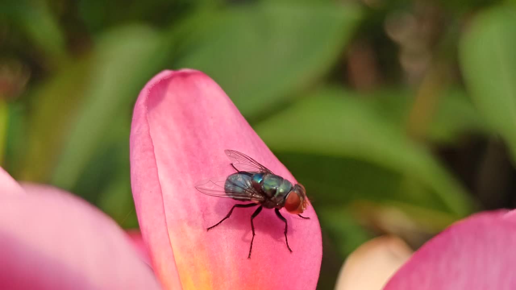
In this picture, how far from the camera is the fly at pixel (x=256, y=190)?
72mm
